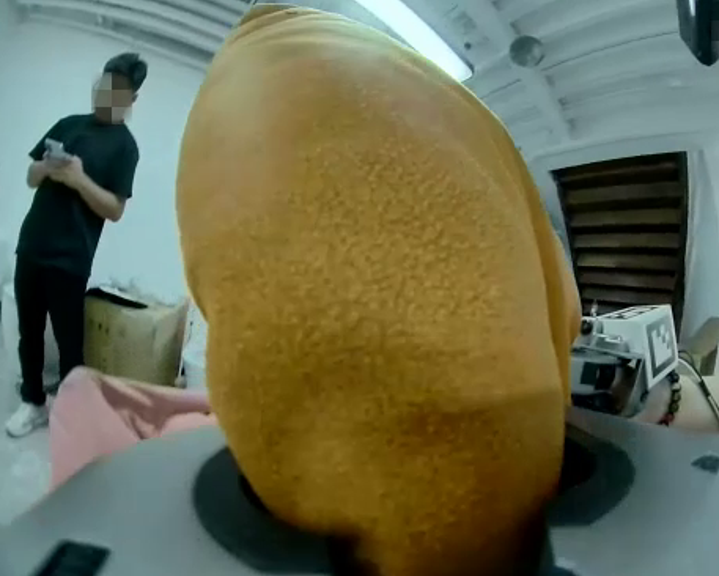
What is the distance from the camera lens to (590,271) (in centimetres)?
204.6

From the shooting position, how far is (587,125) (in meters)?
1.142

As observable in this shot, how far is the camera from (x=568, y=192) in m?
1.768

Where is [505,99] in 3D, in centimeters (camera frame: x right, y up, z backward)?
(112.3, 159.1, -139.2)

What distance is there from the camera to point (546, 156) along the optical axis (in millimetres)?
1494

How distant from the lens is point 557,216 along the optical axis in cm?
209.9

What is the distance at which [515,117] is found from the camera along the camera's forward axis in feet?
4.931

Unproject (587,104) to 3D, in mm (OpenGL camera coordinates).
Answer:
(1667, 1468, -996)

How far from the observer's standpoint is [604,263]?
1.765 m

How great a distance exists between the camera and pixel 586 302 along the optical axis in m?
2.220

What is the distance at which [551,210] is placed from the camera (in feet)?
7.146

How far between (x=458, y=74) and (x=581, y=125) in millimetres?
1237

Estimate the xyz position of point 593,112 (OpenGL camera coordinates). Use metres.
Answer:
(1.765, 1.443, -1.018)
